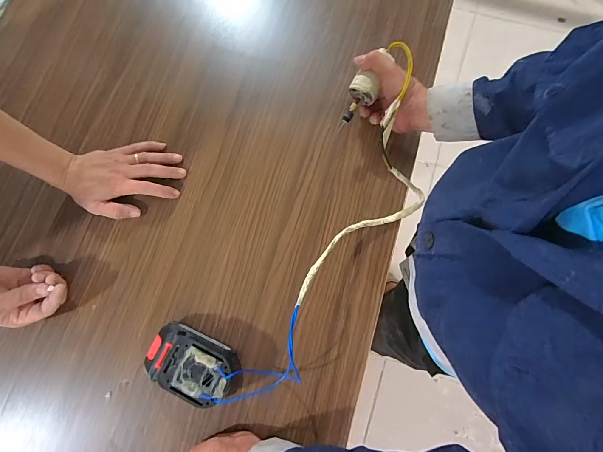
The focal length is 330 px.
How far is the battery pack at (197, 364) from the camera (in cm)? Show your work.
Edge pixels: (150, 346), (234, 390)
True size ≈ 13.1 cm
Apparent size = √((234 - 150)² + (390 - 346)²) = 95 px
Distance from the camera = focal length · true size / apparent size = 330 · 13.1 / 95 = 45.5 cm
